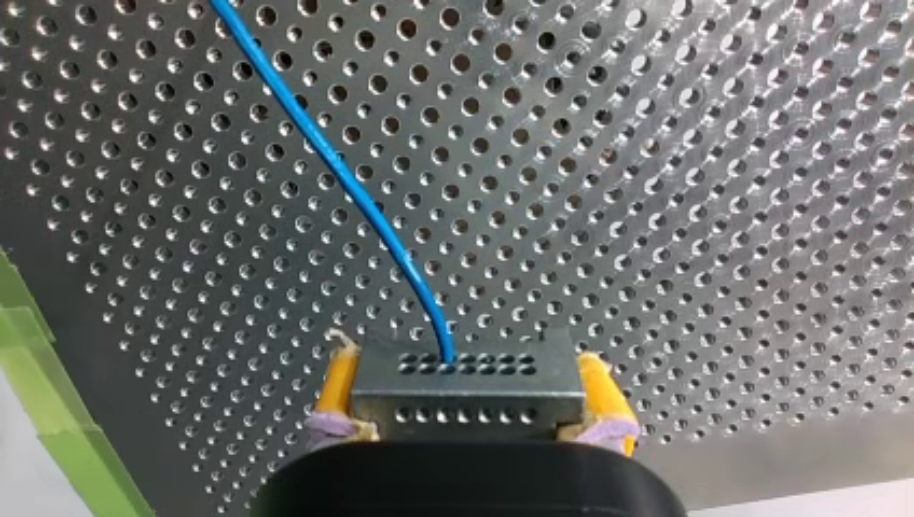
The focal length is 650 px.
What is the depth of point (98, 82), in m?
0.311
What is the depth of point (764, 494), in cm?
42.9
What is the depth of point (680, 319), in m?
0.365
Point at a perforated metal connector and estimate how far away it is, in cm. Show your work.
Location: (499, 395)
Edges: (354, 390), (580, 384)
Span in pixels = √((580 - 354)² + (390 - 384)²) = 226 px
Real span ≈ 4.0 cm
Distance from the camera = focal length · real span / span in pixels = 650 · 4.0 / 226 = 11.5 cm
